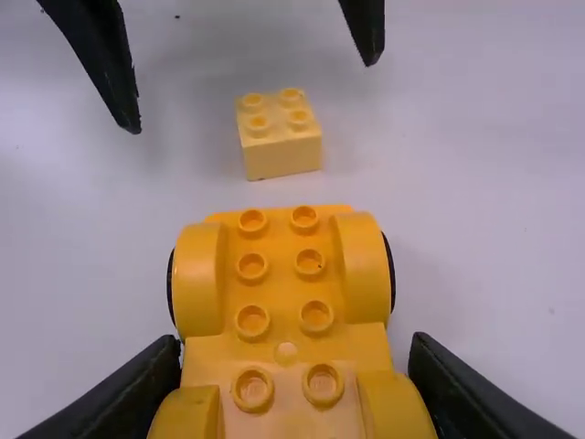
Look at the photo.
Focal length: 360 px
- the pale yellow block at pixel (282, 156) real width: 3.2 cm.
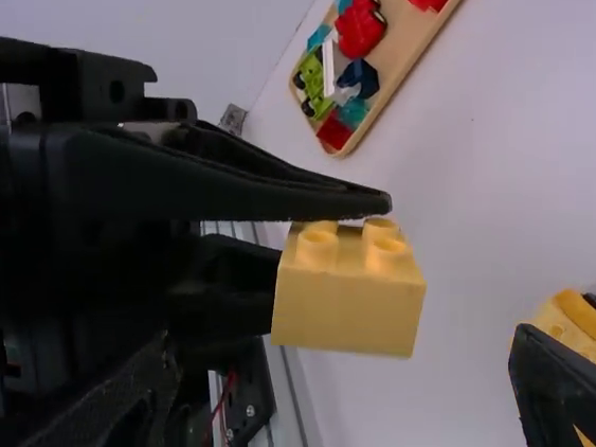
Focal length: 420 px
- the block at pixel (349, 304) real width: 3.3 cm.
